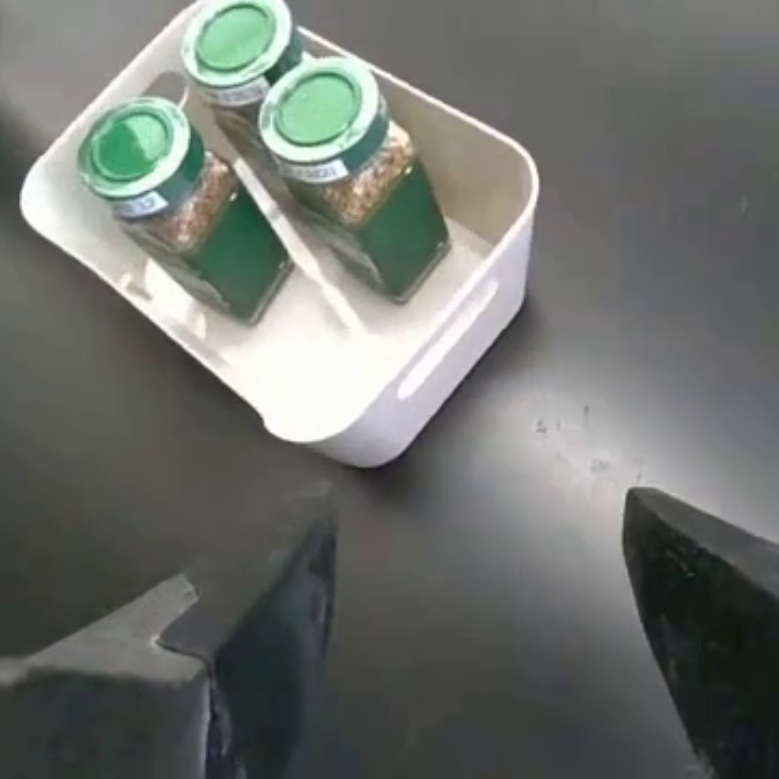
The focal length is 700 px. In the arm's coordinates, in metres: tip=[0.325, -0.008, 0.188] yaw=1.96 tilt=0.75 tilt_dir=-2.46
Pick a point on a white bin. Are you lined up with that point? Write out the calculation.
White bin: at (349, 364)
Going straight down, the gripper lands at: (563, 600)
Error right in the image ≈ -0.092 m
Error up in the image ≈ 0.109 m
Image right, in the arm's axes = (cos(yaw), sin(yaw)) = (cos(1.96), sin(1.96)) = (-0.379, 0.925)
Image up, in the arm's axes = (-sin(yaw), cos(yaw)) = (-0.925, -0.379)
Move = error right × image right + error up × image up = -0.092 × (-0.379, 0.925) + 0.109 × (-0.925, -0.379) = (-0.066, -0.126) m
Goal = tip + move = (0.325, -0.008) + (-0.066, -0.126) = (0.259, -0.134) m
Distance to move = √((-0.066)² + (-0.126)²) = 0.142 m
Lined up (within 0.02 m)? 0.142 ≥ 0.02, so no
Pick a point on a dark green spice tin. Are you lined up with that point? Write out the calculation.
Dark green spice tin: at (185, 208)
Going straight down, the gripper lands at: (563, 600)
Error right in the image ≈ -0.127 m
Error up in the image ≈ 0.140 m
Image right, in the arm's axes = (cos(yaw), sin(yaw)) = (cos(1.96), sin(1.96)) = (-0.379, 0.925)
Image up, in the arm's axes = (-sin(yaw), cos(yaw)) = (-0.925, -0.379)
Move = error right × image right + error up × image up = -0.127 × (-0.379, 0.925) + 0.140 × (-0.925, -0.379) = (-0.081, -0.171) m
Goal = tip + move = (0.325, -0.008) + (-0.081, -0.171) = (0.244, -0.179) m
Distance to move = √((-0.081)² + (-0.171)²) = 0.189 m
Lined up (within 0.02 m)? 0.189 ≥ 0.02, so no
